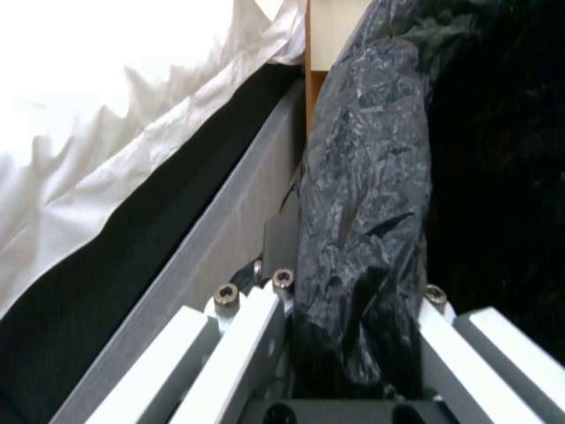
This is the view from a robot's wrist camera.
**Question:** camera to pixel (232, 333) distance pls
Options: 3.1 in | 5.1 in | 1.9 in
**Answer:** 3.1 in

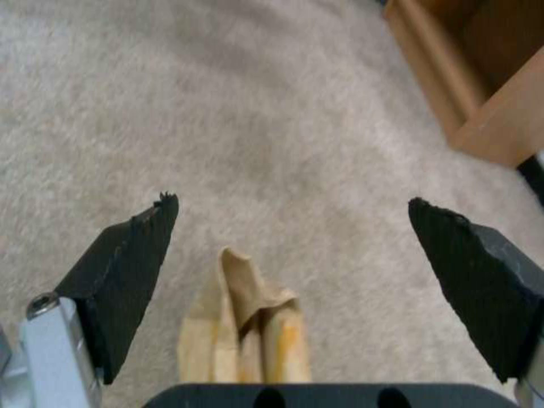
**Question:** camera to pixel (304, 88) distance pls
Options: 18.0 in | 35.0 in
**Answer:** 18.0 in

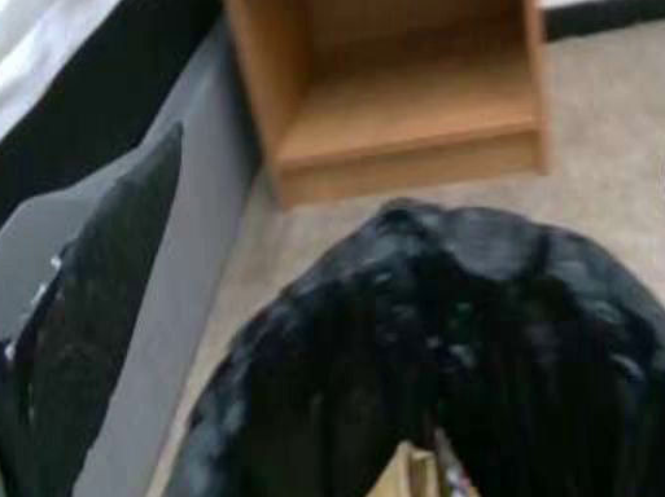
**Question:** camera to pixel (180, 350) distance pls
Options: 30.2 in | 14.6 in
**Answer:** 30.2 in

